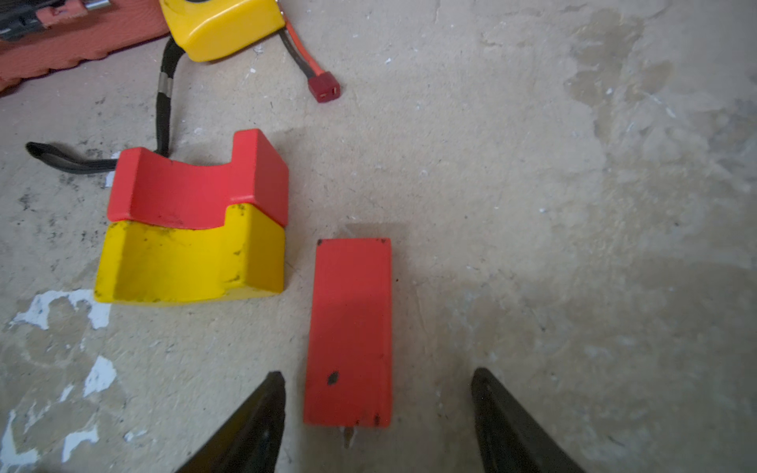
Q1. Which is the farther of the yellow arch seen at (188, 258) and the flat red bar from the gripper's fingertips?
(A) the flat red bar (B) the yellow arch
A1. (B) the yellow arch

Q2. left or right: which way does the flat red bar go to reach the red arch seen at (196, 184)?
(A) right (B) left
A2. (B) left

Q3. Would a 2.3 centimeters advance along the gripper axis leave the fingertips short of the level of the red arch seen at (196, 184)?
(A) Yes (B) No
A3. (A) Yes

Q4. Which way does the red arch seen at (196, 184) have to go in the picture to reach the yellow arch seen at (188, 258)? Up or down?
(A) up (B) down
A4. (B) down

